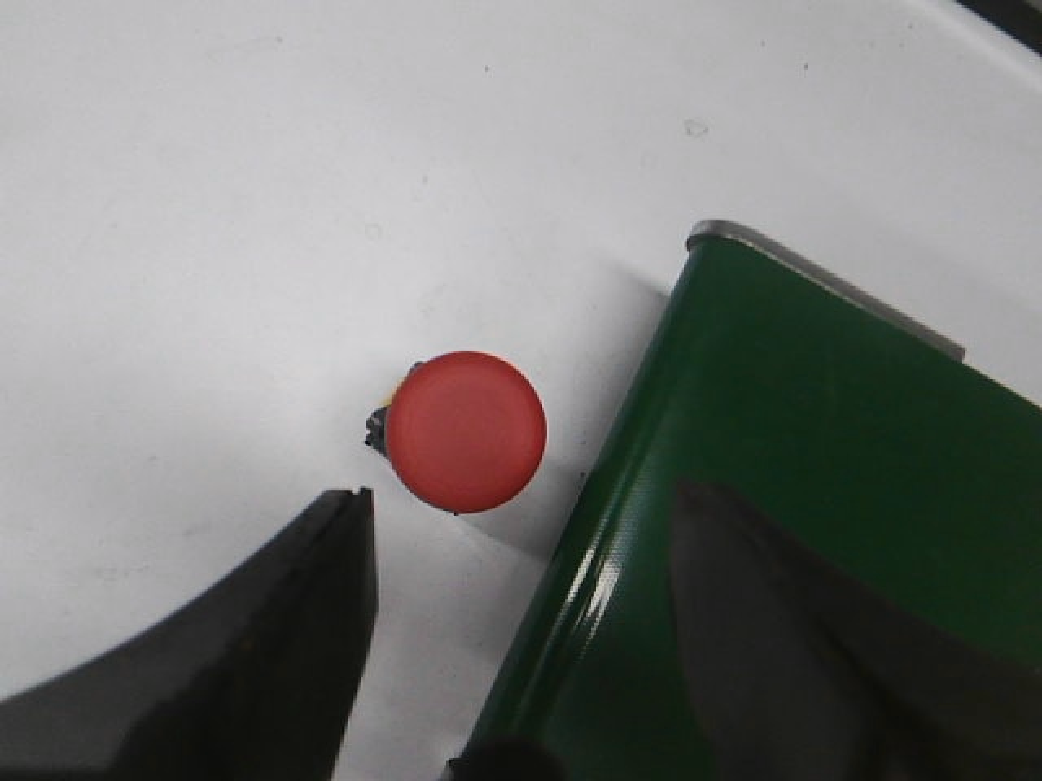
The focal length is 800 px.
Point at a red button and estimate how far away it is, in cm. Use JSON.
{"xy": [464, 415], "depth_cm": 18.7}
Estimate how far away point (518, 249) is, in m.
0.277
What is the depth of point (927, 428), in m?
0.218
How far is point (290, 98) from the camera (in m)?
0.269
